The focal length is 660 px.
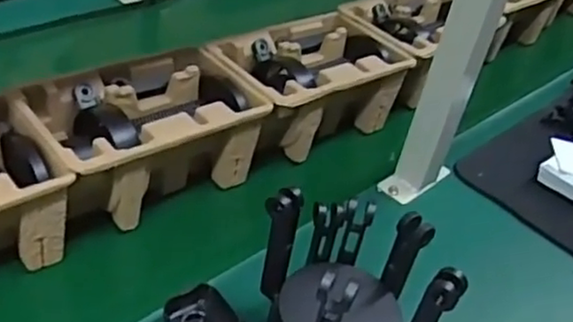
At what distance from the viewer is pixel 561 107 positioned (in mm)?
951

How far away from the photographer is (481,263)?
70.7 centimetres

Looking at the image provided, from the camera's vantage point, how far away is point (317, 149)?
85.7 cm

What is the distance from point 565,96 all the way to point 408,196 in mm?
394

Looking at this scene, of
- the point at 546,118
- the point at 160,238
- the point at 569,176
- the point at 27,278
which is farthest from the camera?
the point at 546,118

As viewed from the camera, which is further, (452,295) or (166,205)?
(166,205)

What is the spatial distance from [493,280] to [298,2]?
2.858 ft

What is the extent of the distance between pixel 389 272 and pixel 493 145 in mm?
352

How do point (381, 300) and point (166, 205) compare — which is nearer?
point (381, 300)

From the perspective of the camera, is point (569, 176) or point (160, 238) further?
point (569, 176)

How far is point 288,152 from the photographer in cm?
78.8

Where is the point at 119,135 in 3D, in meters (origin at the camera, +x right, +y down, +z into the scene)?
(-0.159, -0.024, 0.626)

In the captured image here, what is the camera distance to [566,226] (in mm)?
781

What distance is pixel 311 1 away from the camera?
1413 mm

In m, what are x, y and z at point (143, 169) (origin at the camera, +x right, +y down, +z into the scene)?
(-0.134, 0.008, 0.617)

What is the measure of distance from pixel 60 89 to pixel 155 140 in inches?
4.75

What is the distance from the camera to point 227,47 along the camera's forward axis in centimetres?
77.3

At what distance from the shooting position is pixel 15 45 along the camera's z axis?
110.7cm

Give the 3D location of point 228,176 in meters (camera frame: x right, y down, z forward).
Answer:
(-0.064, 0.017, 0.728)

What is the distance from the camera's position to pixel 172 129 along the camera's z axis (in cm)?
62.4

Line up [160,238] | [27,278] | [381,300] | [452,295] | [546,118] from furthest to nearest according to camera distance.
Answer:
[546,118] > [160,238] > [27,278] > [381,300] > [452,295]

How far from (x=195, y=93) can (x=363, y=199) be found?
225mm

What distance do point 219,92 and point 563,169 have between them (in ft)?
1.429
